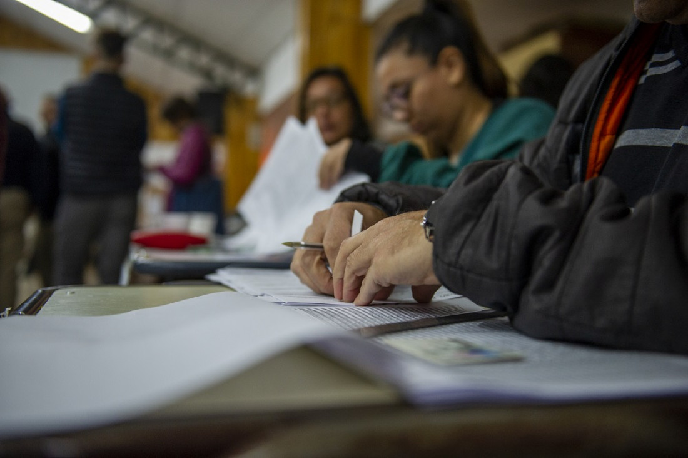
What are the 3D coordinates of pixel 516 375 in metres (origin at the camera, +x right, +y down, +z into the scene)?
(0.08, 0.06, 0.23)

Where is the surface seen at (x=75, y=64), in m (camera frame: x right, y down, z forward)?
(-4.32, -2.66, 8.43)

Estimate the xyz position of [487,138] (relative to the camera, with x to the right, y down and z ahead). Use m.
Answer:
(0.28, -0.18, 1.03)

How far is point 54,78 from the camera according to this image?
833cm

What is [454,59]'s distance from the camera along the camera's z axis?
1.15 metres

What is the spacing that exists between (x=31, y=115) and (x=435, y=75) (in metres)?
8.86

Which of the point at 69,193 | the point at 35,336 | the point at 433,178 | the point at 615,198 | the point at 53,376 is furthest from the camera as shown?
the point at 69,193

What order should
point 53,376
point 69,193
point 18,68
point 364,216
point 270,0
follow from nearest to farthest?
point 53,376 < point 364,216 < point 69,193 < point 270,0 < point 18,68

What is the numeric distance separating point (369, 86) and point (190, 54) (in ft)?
18.3

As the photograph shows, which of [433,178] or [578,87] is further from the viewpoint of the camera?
[433,178]

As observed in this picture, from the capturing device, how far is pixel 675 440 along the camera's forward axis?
201 millimetres

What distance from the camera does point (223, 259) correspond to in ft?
2.66

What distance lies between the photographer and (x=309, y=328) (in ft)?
0.75

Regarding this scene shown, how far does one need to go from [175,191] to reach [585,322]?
3.13 m

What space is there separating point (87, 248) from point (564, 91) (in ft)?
6.33

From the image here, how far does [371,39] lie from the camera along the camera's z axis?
10.7 ft

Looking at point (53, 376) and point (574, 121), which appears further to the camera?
point (574, 121)

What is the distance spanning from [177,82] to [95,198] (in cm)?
746

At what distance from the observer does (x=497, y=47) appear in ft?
12.0

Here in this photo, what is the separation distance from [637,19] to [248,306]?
1.61 feet

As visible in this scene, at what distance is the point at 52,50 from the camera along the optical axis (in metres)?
8.30

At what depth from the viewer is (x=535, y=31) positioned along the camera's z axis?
3.17 meters

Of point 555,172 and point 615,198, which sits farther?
point 555,172
